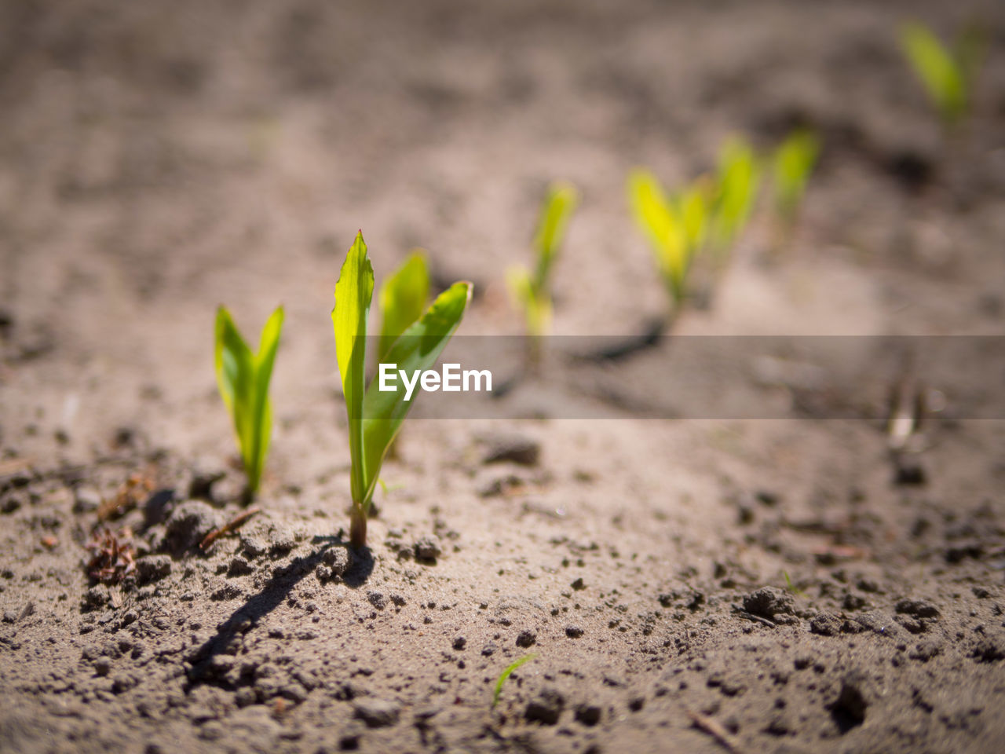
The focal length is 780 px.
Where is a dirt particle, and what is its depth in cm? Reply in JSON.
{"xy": [188, 527], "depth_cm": 15.2}
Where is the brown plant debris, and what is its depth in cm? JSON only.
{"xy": [226, 528], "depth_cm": 15.1}
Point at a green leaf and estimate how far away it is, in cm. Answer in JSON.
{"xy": [354, 350], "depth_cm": 13.0}
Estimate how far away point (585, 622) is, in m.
0.142
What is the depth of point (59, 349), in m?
0.212
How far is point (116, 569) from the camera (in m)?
0.147
